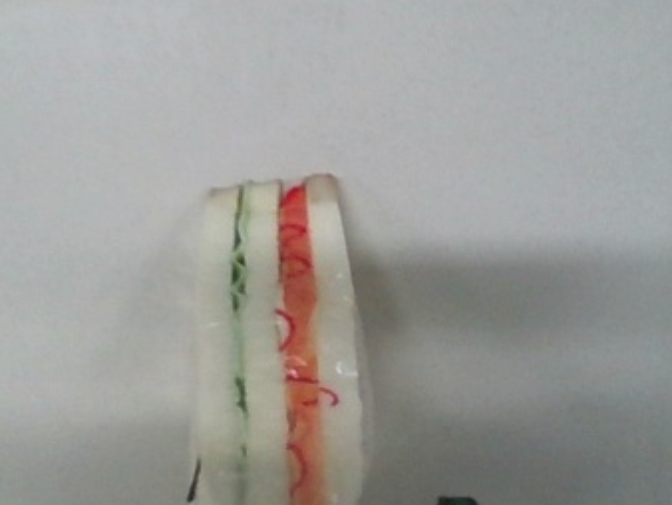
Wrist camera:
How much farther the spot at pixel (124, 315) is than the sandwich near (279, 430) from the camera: 7.1cm.
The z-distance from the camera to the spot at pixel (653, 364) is 30.5cm.
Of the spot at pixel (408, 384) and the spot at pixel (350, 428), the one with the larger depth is the spot at pixel (408, 384).
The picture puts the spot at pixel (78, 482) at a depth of 30.1cm.
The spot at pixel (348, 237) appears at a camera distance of 28.9cm.
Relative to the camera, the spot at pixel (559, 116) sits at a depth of 28.5cm.
